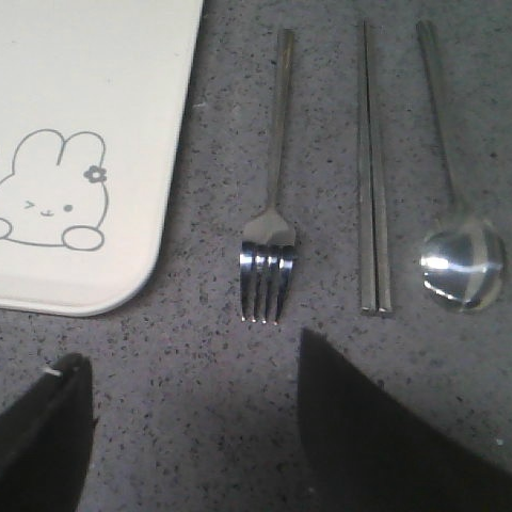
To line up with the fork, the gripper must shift right.
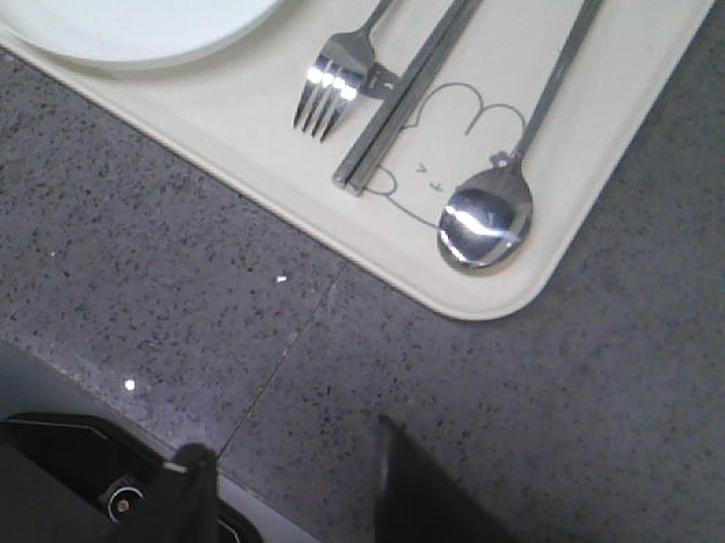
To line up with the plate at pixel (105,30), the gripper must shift left.
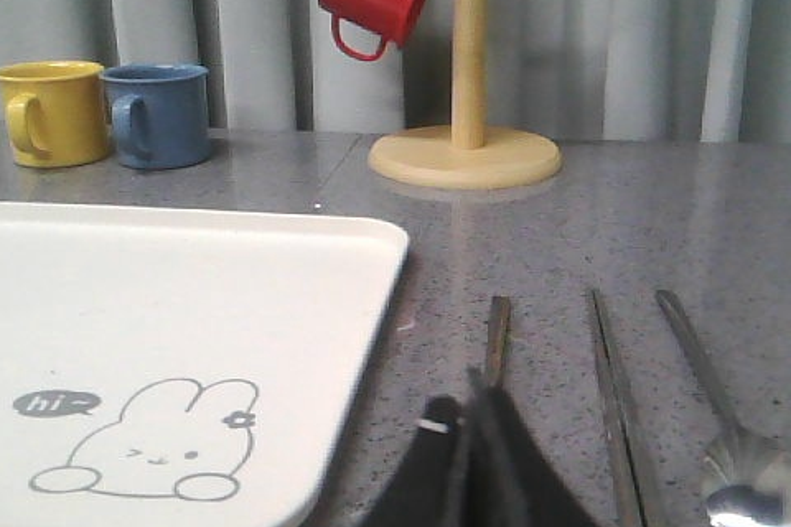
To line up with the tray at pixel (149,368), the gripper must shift left.
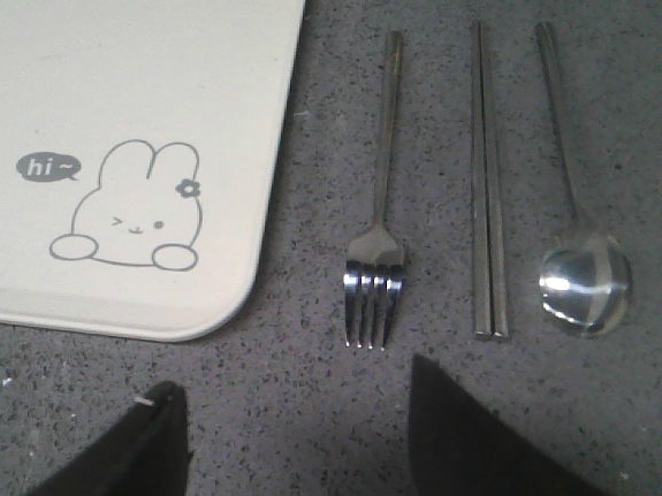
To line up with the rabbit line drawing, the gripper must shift left.
